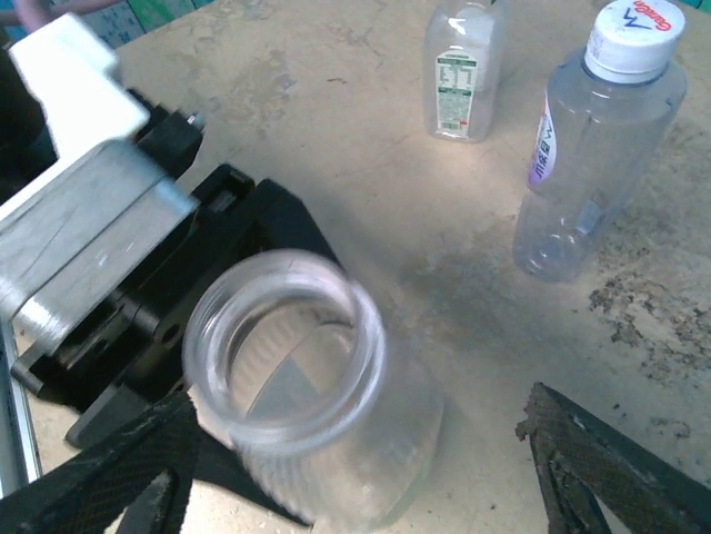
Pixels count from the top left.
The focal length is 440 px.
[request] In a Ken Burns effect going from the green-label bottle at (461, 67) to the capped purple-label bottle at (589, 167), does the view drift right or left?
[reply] right
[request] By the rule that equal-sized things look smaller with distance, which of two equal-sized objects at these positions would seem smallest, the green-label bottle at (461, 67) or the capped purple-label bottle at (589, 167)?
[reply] the green-label bottle
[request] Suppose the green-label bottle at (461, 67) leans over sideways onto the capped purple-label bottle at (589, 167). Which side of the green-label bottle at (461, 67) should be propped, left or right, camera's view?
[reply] right
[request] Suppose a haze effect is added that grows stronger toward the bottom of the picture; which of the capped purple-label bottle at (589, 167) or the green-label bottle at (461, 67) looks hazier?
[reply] the capped purple-label bottle
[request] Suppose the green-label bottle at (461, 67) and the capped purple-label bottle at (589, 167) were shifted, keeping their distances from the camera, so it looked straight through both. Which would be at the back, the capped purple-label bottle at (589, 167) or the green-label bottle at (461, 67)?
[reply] the green-label bottle
